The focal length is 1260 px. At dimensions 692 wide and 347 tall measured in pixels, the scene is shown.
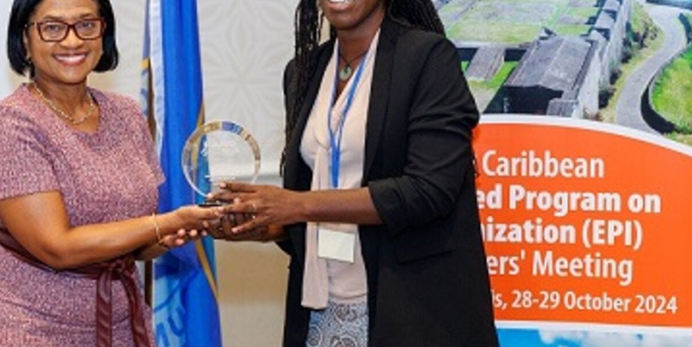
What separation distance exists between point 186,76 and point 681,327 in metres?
1.60

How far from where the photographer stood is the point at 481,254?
2566 millimetres

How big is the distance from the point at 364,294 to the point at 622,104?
1.35 metres

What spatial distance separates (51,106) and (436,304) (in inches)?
33.5

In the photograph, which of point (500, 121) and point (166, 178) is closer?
point (166, 178)

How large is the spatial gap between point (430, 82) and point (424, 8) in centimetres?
28

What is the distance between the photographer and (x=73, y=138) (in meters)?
2.40

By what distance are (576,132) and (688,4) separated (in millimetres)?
472

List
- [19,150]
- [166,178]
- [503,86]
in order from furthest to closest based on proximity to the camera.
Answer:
[503,86]
[166,178]
[19,150]

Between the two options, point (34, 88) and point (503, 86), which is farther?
point (503, 86)

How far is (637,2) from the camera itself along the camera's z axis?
354cm

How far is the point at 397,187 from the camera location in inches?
97.3

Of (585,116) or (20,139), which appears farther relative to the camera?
(585,116)

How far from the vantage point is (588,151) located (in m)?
3.58

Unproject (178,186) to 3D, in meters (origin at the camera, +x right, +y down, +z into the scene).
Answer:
(-0.41, 0.03, 3.04)

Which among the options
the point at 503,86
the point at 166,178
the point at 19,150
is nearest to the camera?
the point at 19,150

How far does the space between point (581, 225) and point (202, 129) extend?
1398mm

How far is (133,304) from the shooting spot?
8.19 ft

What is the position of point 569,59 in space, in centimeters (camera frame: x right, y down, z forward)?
(63, -32, 356)

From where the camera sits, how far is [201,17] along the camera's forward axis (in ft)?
13.8

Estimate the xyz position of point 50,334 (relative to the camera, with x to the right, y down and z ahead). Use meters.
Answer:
(-0.56, 0.31, 2.39)

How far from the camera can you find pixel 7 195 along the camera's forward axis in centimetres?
233

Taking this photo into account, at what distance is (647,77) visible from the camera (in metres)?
3.56
